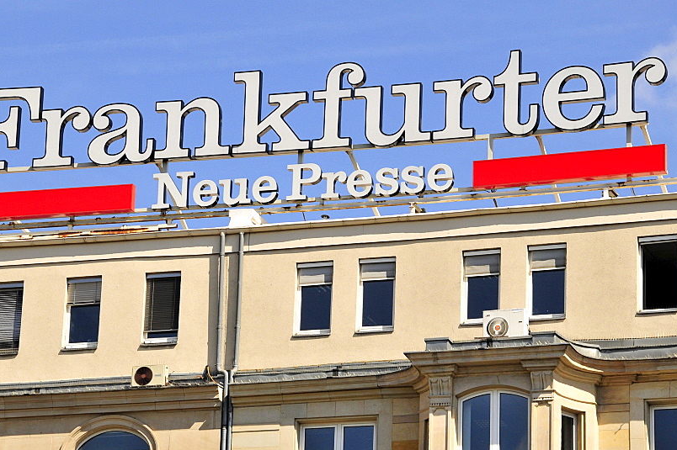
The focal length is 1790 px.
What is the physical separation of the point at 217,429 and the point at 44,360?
600cm

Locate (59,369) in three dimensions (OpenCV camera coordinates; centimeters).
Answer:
(-824, 428, 5284)

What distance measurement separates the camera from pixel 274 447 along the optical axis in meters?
50.2

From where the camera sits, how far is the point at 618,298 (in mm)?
49194

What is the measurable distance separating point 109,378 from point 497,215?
12.2 metres

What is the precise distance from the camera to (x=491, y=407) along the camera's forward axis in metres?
47.6

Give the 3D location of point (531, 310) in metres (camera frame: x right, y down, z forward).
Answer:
(5.39, 2.40, 50.12)

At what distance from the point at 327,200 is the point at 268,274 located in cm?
299

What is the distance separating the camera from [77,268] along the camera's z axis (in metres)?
54.0

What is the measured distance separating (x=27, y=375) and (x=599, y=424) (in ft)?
55.5

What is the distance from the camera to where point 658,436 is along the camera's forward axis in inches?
1880

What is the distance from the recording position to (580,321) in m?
49.4

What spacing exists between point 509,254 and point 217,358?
351 inches

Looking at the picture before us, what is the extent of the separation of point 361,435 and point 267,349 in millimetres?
3943

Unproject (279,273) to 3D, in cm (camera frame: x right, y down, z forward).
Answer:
(-174, 143, 5250)

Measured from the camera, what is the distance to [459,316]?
1987 inches

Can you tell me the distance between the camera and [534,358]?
155ft

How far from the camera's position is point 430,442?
47571 millimetres
